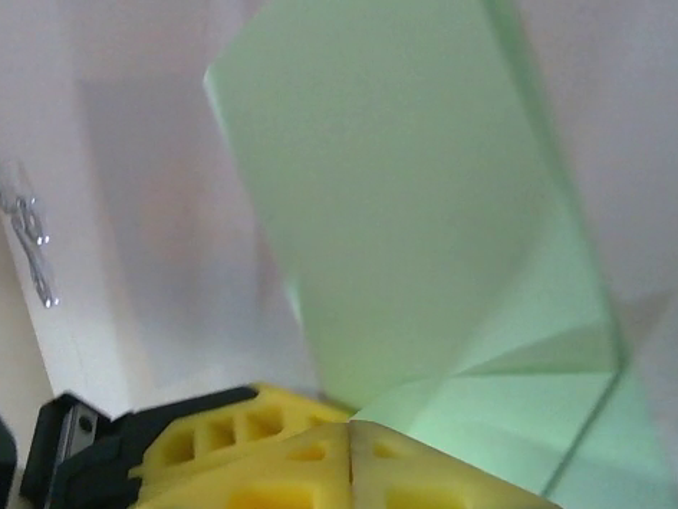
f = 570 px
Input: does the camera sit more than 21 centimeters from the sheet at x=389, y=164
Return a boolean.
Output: False
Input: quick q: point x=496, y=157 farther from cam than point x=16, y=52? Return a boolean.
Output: False
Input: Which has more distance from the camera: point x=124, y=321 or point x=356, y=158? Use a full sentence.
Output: Checking point x=356, y=158 against point x=124, y=321, the farther from the camera turns out to be point x=124, y=321.
